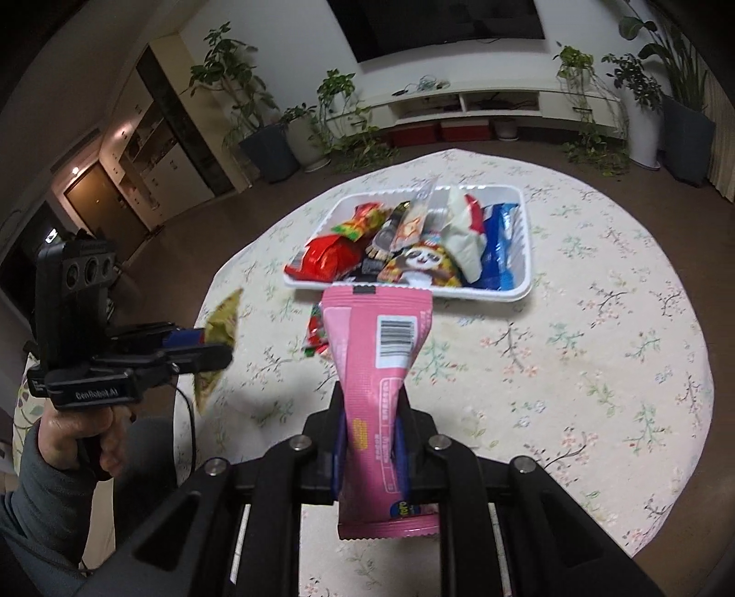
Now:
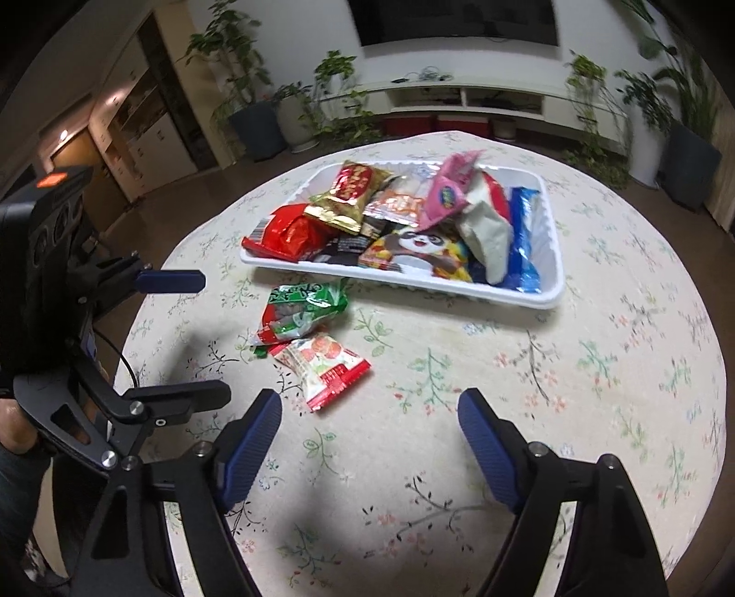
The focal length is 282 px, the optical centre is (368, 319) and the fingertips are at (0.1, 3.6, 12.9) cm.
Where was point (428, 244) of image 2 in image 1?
[427, 261]
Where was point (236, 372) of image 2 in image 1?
[290, 369]
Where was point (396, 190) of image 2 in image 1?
[402, 219]
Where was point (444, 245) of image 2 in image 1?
[439, 261]
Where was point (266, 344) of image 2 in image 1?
[313, 346]
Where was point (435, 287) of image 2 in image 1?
[433, 293]
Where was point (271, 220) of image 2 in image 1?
[307, 251]
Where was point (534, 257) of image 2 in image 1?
[511, 262]
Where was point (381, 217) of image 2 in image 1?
[392, 243]
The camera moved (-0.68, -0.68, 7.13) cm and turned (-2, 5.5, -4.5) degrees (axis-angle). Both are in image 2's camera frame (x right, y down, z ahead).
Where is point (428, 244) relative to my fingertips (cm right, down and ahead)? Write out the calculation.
Same point in image 1: (427, 261)
Lens distortion: small
Without the rotation = (427, 261) rotated by (2, -5.5, 4.5) degrees = (404, 255)
Disparity in x = 404 - 428 = -24 px
Pixels from centre = 404 - 368 = 36 px
Depth = (focal length * move right - pixels from centre * move ahead) / disparity = (282 * (-0.68) - 36 * 7.13) / (-24) = (-191.76 - 256.68) / (-24) = -448.44 / (-24) = 18.7 cm
Right of the camera: about 4.1 cm
Down from the camera: about -5.1 cm
Offset = (right, down, depth) - fingertips = (4.1, -5.1, 18.7) - (0.1, 3.6, 12.9) = (4.0, -8.7, 5.8) cm
Would the fingertips close on that exact spot? no
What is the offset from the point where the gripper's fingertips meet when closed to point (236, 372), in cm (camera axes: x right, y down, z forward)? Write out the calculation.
Same point in image 1: (290, 369)
Lens distortion: too large to triangulate
Estimated depth: about 19.9 cm
Right of the camera: about -10.3 cm
Down from the camera: about 4.1 cm
Offset = (right, down, depth) - fingertips = (-10.3, 4.1, 19.9) - (0.1, 3.6, 12.9) = (-10.4, 0.5, 7.0) cm
Would the fingertips close on that exact spot? no
